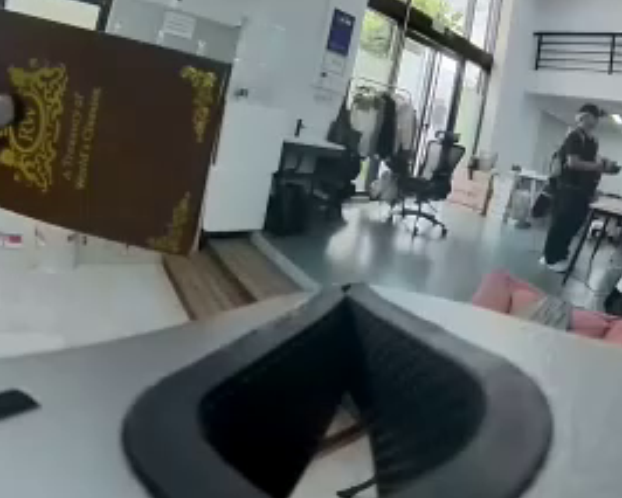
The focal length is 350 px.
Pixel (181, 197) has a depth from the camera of 246 mm.
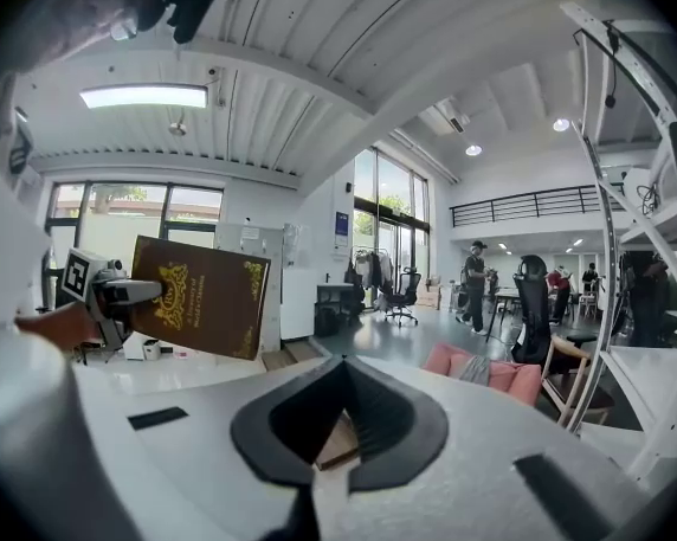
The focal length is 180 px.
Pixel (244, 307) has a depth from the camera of 220 mm.
